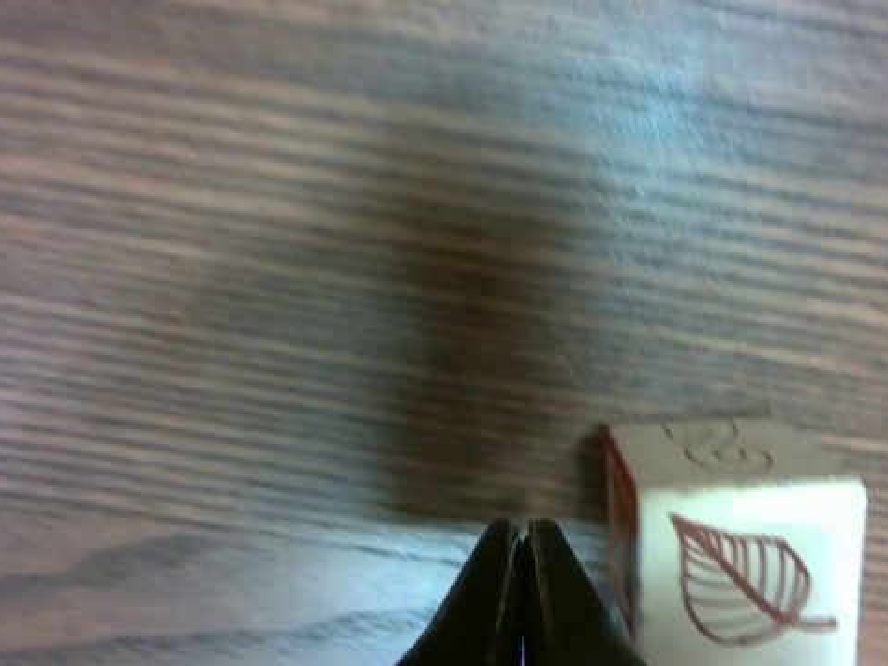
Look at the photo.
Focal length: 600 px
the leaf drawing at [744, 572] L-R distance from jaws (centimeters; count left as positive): -3.1
